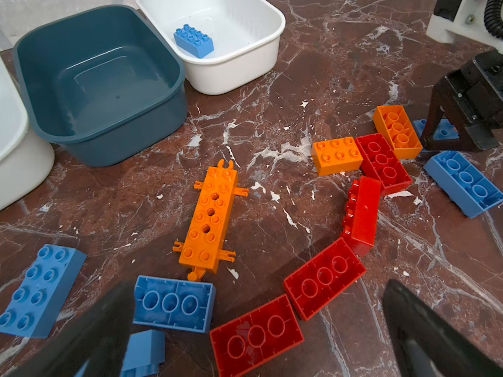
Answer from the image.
Operator: If you numbered the red lego seen at x=260, y=334 and the studs-up blue brick seen at x=28, y=317 from left to right, which would get number 1: the red lego seen at x=260, y=334 or the studs-up blue brick seen at x=28, y=317?
Robot: the studs-up blue brick
Operator: Drawing a vertical divider line midway between the red lego seen at x=260, y=334 and the studs-up blue brick seen at x=28, y=317, which side of it is the studs-up blue brick seen at x=28, y=317 on, left or right?
Robot: left
